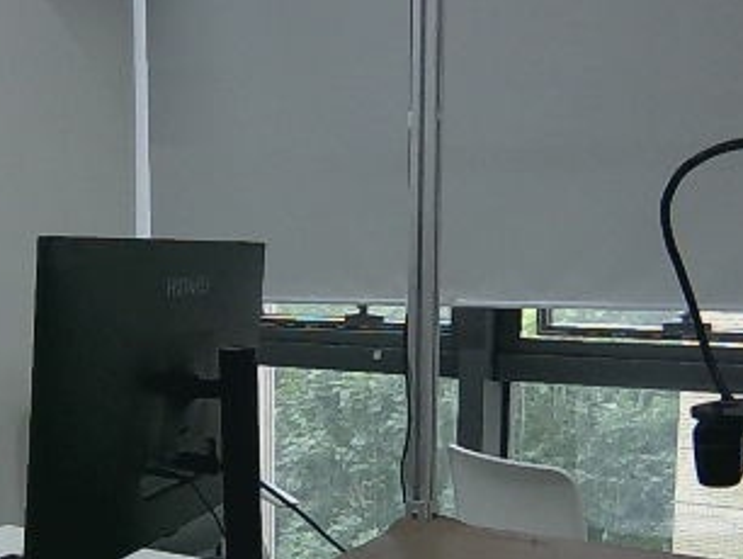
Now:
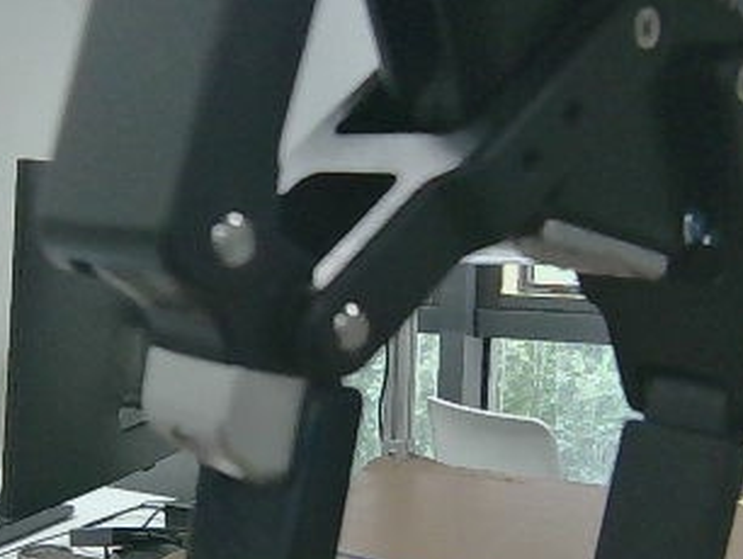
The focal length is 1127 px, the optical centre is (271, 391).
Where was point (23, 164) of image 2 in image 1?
[43, 239]
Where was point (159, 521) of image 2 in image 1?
out of view
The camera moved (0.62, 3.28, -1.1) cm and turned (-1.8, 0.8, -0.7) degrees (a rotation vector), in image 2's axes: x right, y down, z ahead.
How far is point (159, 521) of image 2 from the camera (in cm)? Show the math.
Match in image 1: out of view, so can't triangulate
Depth ≈ 143.3 cm
